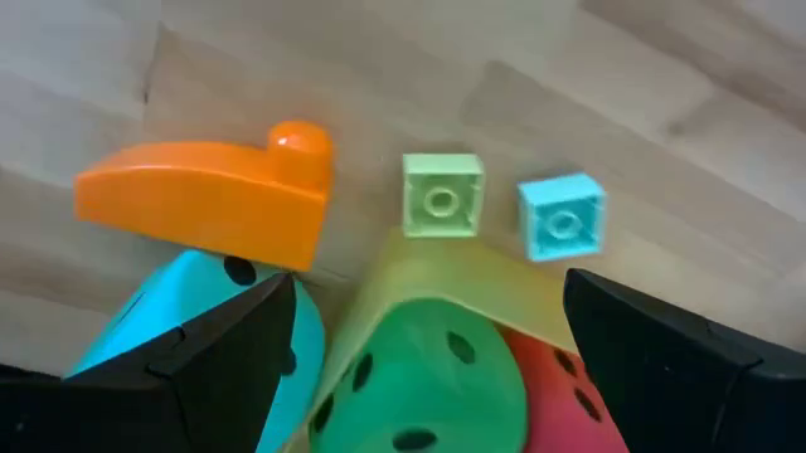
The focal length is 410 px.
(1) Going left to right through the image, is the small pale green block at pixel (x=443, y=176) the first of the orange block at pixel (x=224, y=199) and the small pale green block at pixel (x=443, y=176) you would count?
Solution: no
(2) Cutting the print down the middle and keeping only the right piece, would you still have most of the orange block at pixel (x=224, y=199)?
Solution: no
